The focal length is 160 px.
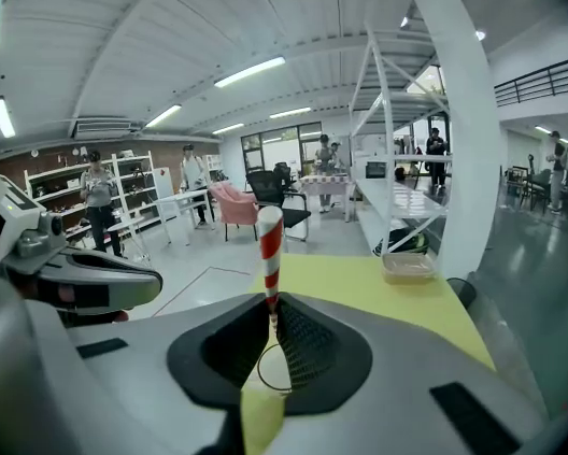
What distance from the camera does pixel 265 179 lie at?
6.398 feet

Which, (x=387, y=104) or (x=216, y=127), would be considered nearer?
(x=387, y=104)

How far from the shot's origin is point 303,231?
2519 mm

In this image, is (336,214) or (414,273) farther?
(336,214)

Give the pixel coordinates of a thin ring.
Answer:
(274,371)

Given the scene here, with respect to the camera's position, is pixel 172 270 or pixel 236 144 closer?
pixel 172 270

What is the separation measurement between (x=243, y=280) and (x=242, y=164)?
4.236 meters

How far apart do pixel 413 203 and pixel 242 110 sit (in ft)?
15.750

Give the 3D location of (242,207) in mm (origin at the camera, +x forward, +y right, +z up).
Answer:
(2244, -588, 287)

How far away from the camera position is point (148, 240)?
276.7 centimetres

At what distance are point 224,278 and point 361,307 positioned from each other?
152.1 centimetres

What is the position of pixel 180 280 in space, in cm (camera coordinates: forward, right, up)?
(160.6, -115.9, -61.7)

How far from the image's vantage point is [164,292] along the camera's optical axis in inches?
55.81

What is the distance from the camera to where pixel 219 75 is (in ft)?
6.830

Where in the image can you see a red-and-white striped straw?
[270, 246]

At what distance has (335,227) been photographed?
8.401 ft

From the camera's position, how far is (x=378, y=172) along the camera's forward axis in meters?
4.744

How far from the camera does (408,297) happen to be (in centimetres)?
39.3

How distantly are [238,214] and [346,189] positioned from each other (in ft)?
5.708
